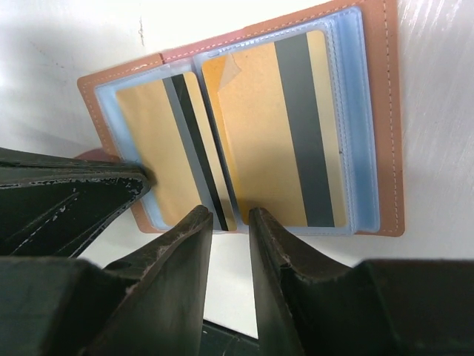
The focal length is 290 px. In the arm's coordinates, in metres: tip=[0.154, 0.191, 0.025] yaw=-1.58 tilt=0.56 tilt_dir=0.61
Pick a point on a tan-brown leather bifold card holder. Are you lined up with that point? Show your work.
Tan-brown leather bifold card holder: at (272, 115)
Where the gripper would land: (235, 205)
Gap right in the picture ≈ 0.018 m
Gap up in the picture ≈ 0.049 m
Picture right, in the arm's axes = (cos(yaw), sin(yaw)) = (cos(-1.58), sin(-1.58)) = (-0.009, -1.000)
Picture up, in the arm's axes = (-sin(yaw), cos(yaw)) = (1.000, -0.009)
Move = gap right × picture right + gap up × picture up = 0.018 × (-0.009, -1.000) + 0.049 × (1.000, -0.009) = (0.049, -0.018) m
Goal = tip + move = (0.154, 0.191) + (0.049, -0.018) = (0.203, 0.173) m
Length of the move = √(0.049² + (-0.018)²) = 0.052 m
Lined up (within 0.02 m)? 0.052 ≥ 0.02, so no
